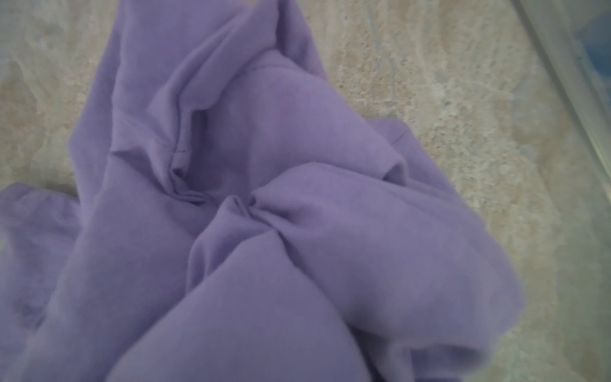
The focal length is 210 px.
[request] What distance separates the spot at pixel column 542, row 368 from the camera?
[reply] 114 mm
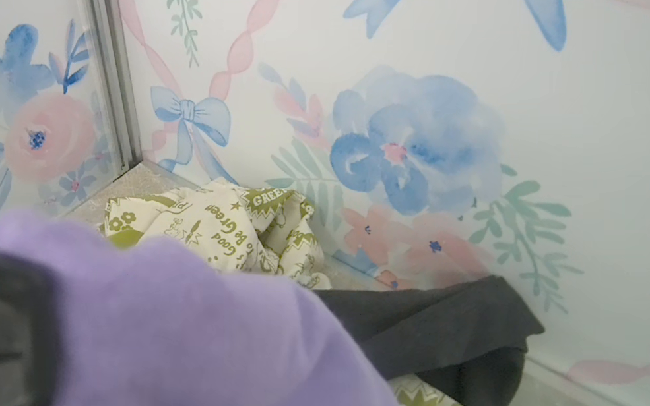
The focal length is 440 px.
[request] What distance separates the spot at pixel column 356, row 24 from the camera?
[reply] 430 mm
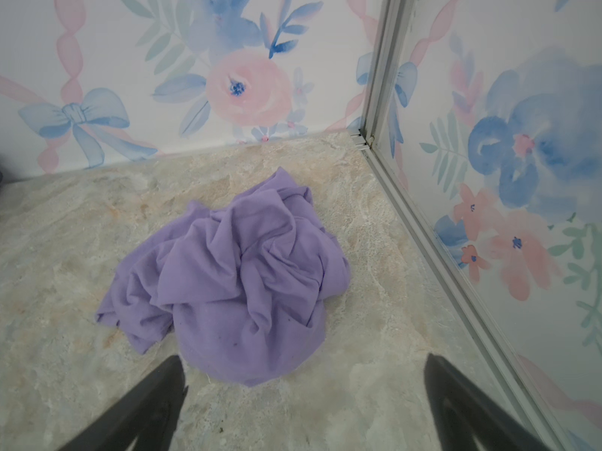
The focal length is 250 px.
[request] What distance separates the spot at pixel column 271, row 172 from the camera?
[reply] 428 mm
